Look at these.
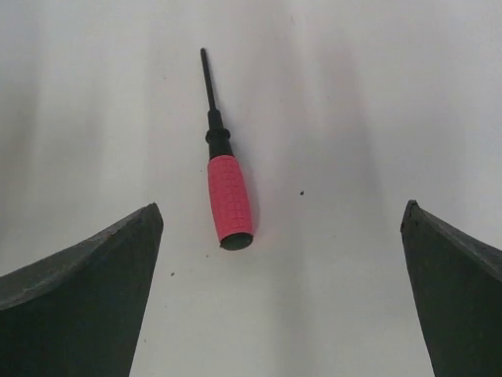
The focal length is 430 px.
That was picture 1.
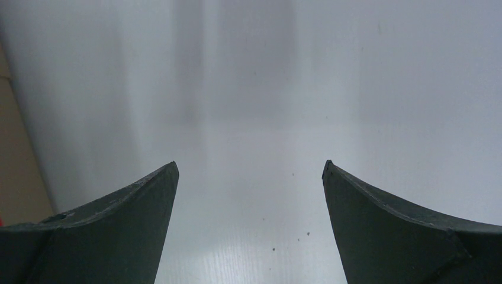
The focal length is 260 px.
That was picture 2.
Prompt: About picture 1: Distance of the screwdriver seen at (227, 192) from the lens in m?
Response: The z-distance from the camera to the screwdriver seen at (227, 192) is 0.237m.

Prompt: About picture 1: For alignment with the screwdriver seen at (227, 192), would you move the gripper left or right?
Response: Aligning the TCP with the screwdriver seen at (227, 192) requires a shift to the left.

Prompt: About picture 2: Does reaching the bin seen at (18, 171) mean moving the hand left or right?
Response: Relative to the end effector, the bin seen at (18, 171) falls on the left.

